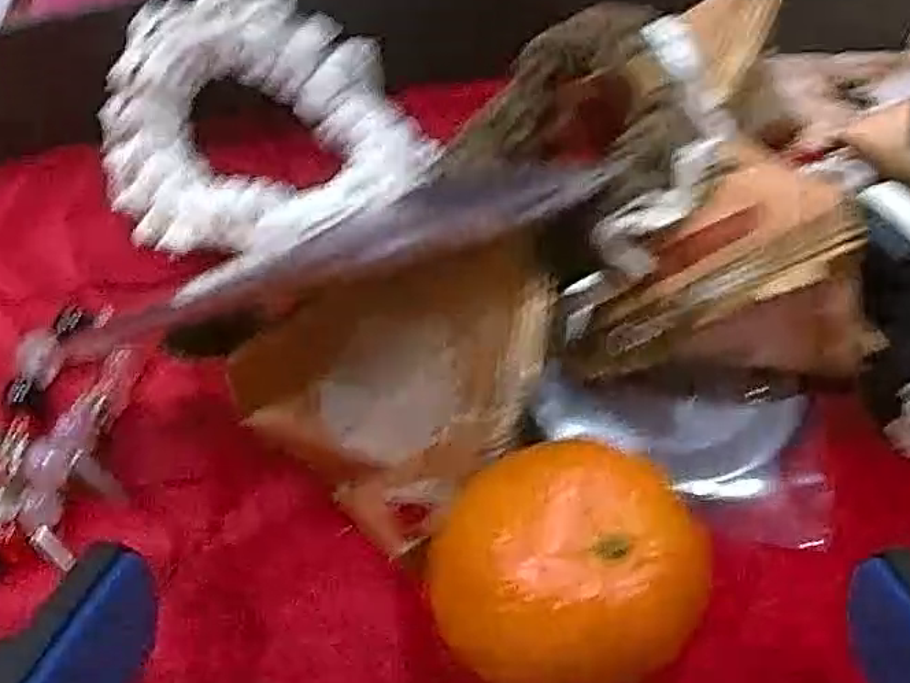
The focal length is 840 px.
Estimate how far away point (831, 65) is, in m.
0.238
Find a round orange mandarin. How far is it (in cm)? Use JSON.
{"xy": [569, 573], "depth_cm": 10.1}
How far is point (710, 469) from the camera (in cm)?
14.0
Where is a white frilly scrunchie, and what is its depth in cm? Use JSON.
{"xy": [230, 141], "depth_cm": 18.8}
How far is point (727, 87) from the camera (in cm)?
16.9
